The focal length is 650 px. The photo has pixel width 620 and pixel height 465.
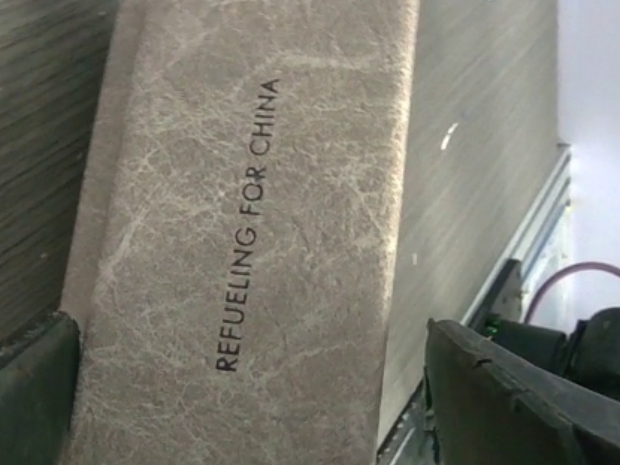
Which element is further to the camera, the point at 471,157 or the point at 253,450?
the point at 471,157

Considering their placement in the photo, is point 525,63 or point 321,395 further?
point 525,63

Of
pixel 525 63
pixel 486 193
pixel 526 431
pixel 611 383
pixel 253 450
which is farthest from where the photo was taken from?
pixel 525 63

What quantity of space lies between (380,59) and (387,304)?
0.177 feet

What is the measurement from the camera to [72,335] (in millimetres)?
137

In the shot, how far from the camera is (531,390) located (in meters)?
0.10

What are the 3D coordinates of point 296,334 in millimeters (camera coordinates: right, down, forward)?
(-3, 21, 131)

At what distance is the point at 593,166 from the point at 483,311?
293 mm

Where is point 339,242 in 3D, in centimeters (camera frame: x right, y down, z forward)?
(0.6, 0.2, 13.5)

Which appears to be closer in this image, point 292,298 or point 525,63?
point 292,298

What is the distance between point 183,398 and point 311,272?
3.7cm

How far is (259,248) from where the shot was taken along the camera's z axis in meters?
0.14

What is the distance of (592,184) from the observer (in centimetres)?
76.0

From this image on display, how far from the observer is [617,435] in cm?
7.8

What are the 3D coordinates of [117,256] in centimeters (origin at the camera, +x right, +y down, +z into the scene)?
(-4.1, 0.5, 13.6)

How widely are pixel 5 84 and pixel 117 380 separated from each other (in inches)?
3.78

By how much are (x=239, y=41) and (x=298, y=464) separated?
9.2 centimetres

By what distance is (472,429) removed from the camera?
0.12m

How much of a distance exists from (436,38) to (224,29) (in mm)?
299

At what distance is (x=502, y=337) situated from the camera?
1.762 feet

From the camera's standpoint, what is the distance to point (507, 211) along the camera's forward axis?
0.59 meters

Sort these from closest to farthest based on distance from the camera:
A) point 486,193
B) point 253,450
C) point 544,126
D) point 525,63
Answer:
point 253,450
point 486,193
point 525,63
point 544,126

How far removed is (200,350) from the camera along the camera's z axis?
0.13m
